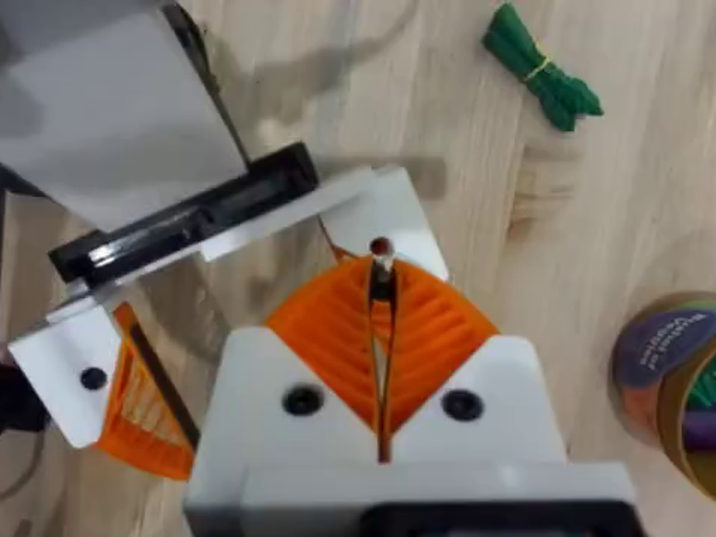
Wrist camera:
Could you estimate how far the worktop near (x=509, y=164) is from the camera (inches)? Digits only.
16.2
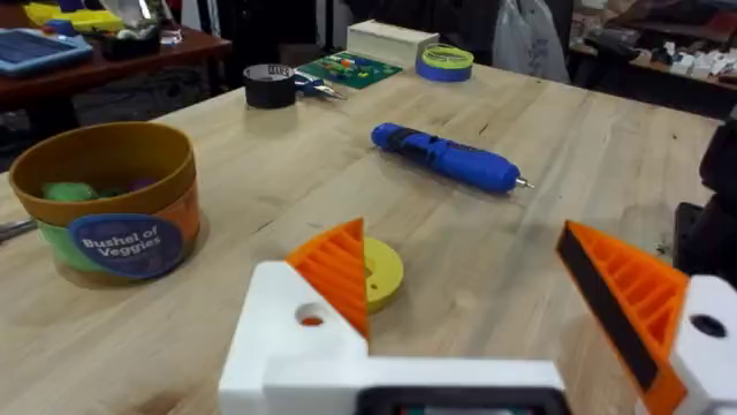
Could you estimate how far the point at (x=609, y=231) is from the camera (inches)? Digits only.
18.7
